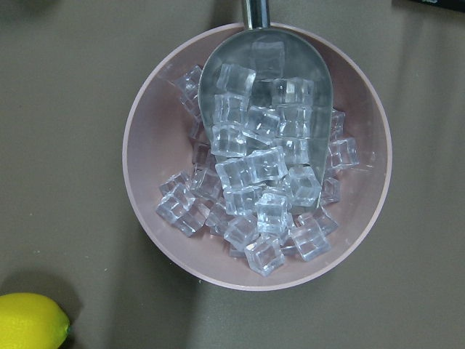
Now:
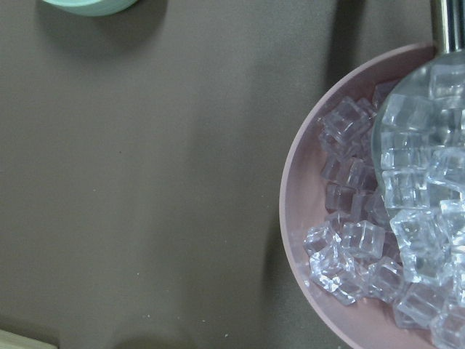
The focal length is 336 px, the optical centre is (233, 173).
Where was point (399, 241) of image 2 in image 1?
[222, 183]
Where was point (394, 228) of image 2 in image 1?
[218, 171]
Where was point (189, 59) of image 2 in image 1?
[88, 26]
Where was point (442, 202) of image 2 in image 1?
[254, 152]
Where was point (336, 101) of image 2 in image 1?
[183, 67]
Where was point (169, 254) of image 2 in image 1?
[60, 198]
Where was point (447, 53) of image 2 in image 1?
[252, 32]
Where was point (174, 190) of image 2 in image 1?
[68, 142]
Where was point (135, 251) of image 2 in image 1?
[29, 194]
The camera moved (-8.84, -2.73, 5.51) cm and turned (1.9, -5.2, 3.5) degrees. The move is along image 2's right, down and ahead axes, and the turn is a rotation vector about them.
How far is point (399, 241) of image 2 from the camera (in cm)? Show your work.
In image 1: (222, 183)
Lens distortion: small
Corrected for the turn = (222, 183) rotated by (-1.9, 5.2, -3.5) degrees = (253, 194)
Parallax in x = 253 - 399 = -146 px
Pixels from centre = 253 - 233 = 20 px
Depth = (focal length * move right - pixels from centre * move ahead) / parallax = (336 * (-8.84) - 20 * 5.51) / (-146) = (-2970.24 - 110.2) / (-146) = -3080.44 / (-146) = 21.1 cm
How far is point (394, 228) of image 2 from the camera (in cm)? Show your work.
In image 1: (218, 171)
Lens distortion: small
Corrected for the turn = (218, 171) rotated by (-1.9, 5.2, -3.5) degrees = (249, 182)
Parallax in x = 249 - 394 = -145 px
Pixels from centre = 249 - 233 = 16 px
Depth = (focal length * move right - pixels from centre * move ahead) / parallax = (336 * (-8.84) - 16 * 5.51) / (-145) = (-2970.24 - 88.16) / (-145) = -3058.4 / (-145) = 21.1 cm
